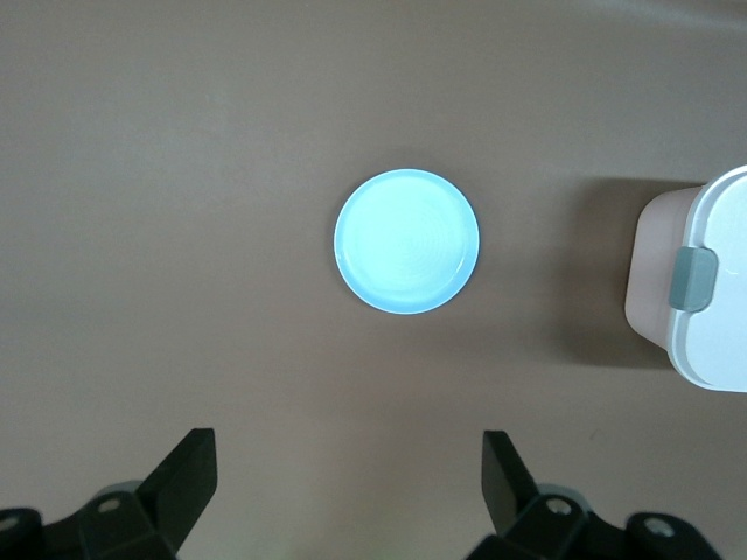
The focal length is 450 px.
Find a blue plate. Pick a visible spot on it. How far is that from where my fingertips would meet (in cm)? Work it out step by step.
Where the fingertips would meet: pixel (348, 455), depth ≈ 16.4 cm
Blue plate: pixel (405, 232), depth ≈ 59.2 cm
Forward = object depth - fingertip depth = 59.2 - 16.4 = 42.8 cm
Right of the fingertips ≈ 4.7 cm
Down from the fingertips ≈ -13.0 cm
Straight-line distance = √(forward² + right² + down²) = √(42.8² + 4.7² + (-13.0)²) = 45.0 cm
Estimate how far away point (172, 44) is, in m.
0.55
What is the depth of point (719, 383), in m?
0.48
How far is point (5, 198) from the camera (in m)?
0.58
